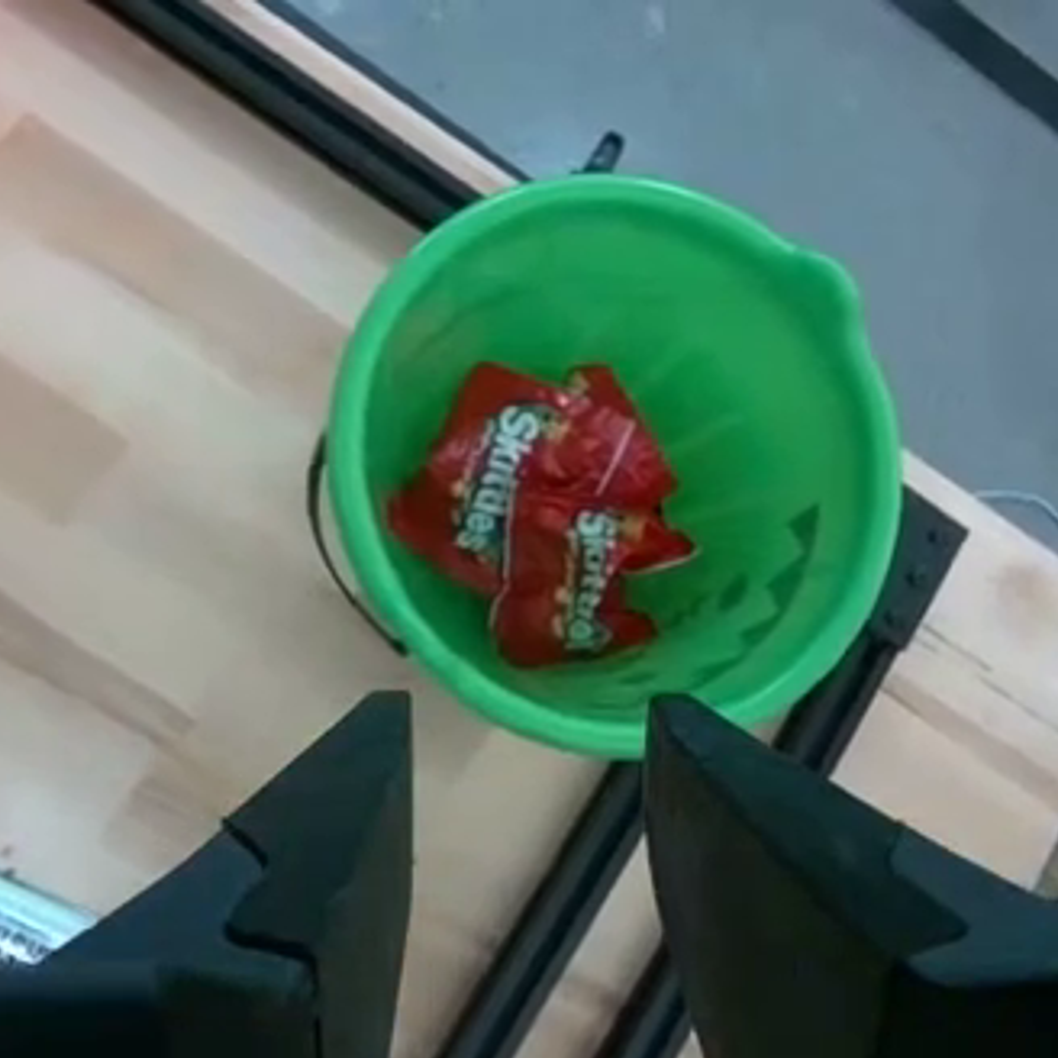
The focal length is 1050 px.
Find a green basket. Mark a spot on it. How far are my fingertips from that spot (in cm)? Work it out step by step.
Where the fingertips would meet: pixel (553, 752), depth ≈ 10.9 cm
Green basket: pixel (720, 646), depth ≈ 33.9 cm
Ahead = object depth - fingertip depth = 33.9 - 10.9 = 23.0 cm
Right of the fingertips ≈ 7.7 cm
Down from the fingertips ≈ 0.5 cm
Straight-line distance = sqrt(ahead^2 + right^2 + down^2) = sqrt(23.0^2 + 7.7^2 + 0.5^2) = 24.3 cm
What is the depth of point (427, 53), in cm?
134.6
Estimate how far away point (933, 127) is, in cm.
145.3
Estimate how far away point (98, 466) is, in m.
0.403
